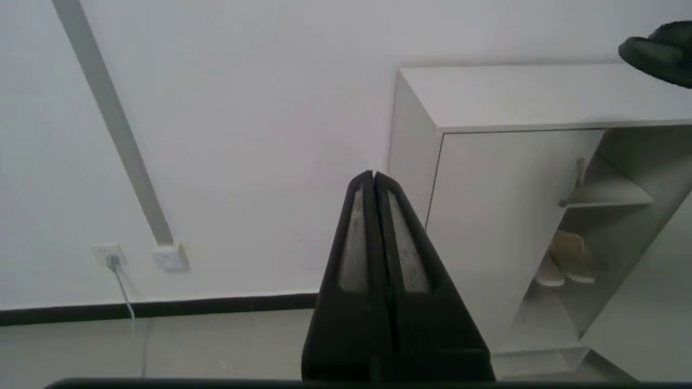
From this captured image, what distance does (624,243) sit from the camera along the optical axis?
81.3 cm

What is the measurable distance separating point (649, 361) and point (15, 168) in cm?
155.7

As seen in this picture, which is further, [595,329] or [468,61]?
[595,329]

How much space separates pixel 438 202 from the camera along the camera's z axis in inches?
22.66

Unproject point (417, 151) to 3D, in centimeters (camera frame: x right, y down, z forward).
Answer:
(12.7, -8.1, 62.3)

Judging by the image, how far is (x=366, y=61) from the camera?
2.397 feet

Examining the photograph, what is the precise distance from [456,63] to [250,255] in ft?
2.41

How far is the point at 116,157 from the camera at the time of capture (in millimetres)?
798

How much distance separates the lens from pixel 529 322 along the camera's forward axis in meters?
1.01

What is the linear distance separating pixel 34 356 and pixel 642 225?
1652 mm

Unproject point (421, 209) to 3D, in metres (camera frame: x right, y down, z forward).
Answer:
(0.131, 0.019, 0.612)

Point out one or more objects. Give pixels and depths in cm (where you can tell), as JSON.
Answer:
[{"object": "shelf", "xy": [606, 195], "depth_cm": 75.3}, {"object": "cabinet", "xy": [508, 226], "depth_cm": 64.2}, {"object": "black slipper", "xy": [661, 49]}]

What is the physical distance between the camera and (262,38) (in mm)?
684

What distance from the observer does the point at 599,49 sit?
77.1 centimetres

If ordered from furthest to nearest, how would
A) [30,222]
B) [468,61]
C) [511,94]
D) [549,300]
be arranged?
[549,300] → [30,222] → [468,61] → [511,94]

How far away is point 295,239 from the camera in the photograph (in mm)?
1004

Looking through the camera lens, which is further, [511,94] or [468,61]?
[468,61]

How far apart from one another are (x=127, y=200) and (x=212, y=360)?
1.752 ft
